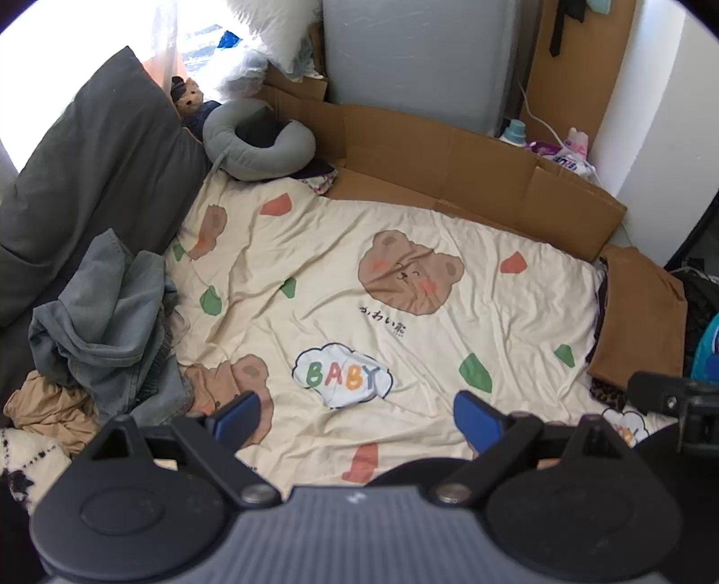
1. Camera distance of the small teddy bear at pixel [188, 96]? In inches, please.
25.3 in
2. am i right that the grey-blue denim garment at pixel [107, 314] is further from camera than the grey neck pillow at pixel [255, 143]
No
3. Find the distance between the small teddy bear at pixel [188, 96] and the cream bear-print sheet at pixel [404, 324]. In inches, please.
31.3 in
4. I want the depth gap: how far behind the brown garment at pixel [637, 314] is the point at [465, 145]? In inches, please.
7.3 in
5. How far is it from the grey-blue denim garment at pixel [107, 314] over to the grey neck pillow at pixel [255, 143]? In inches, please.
21.2 in
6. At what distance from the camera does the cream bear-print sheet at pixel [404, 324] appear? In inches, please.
24.6 in
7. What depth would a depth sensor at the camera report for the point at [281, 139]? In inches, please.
29.2 in
